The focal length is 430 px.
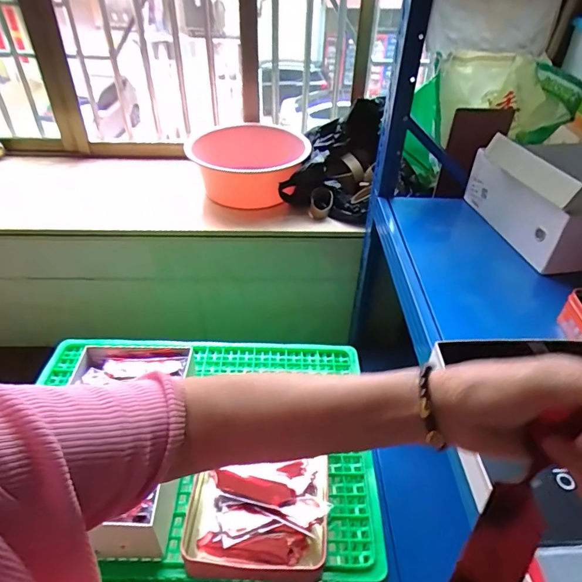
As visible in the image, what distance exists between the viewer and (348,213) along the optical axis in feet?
3.891

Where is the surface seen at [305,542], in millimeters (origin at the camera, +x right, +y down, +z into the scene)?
(22, 368, 629)

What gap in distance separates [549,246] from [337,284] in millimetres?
688

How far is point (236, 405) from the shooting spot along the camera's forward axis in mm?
314

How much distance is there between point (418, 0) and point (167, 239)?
2.618 ft

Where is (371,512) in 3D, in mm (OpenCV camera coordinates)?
(131, 359, 696)

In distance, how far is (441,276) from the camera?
3.458ft

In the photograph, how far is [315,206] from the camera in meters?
1.188

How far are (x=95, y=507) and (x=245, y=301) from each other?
117.1 cm

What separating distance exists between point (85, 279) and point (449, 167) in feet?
3.582

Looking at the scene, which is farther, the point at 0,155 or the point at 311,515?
the point at 0,155

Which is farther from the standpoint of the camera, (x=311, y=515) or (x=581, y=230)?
(x=581, y=230)

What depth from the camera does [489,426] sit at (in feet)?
0.841

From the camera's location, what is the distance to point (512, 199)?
85.0 centimetres

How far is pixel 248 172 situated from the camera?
1176 millimetres

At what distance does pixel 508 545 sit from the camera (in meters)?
0.246

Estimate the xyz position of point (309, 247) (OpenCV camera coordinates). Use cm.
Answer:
(5.3, -12.3, 122.3)

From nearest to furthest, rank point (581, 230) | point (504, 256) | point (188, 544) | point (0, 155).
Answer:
point (188, 544) < point (581, 230) < point (504, 256) < point (0, 155)

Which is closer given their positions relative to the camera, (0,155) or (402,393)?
(402,393)

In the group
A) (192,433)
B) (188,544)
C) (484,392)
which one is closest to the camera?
(484,392)

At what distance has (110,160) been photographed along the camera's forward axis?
1590mm

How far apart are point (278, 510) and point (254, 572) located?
0.090 meters

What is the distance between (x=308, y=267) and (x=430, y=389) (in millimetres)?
1045
